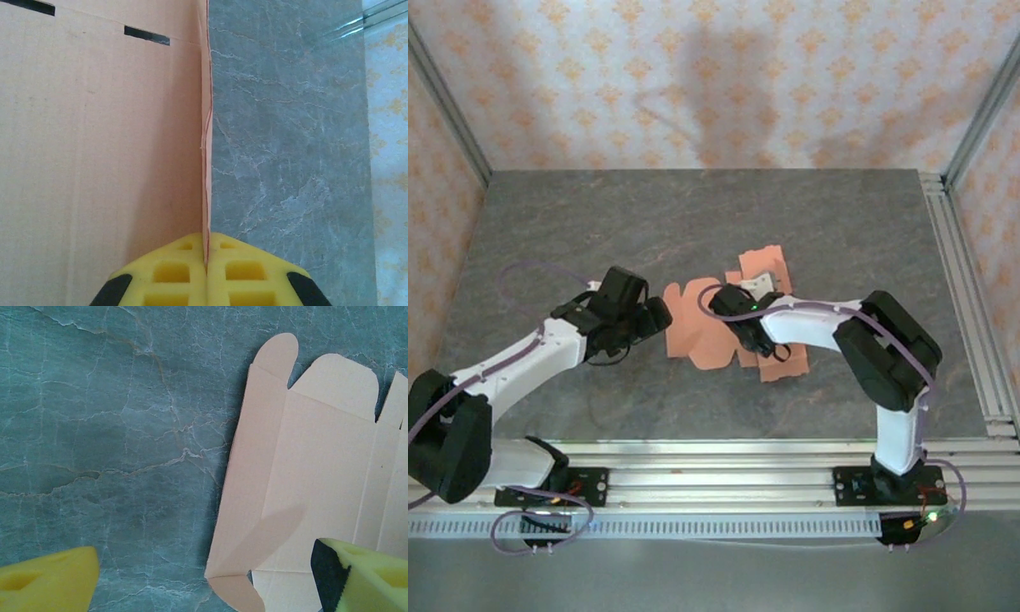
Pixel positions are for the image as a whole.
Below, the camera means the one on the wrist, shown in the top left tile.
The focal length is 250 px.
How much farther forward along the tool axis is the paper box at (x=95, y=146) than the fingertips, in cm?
3.0 centimetres.
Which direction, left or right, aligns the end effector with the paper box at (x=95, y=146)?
Left.
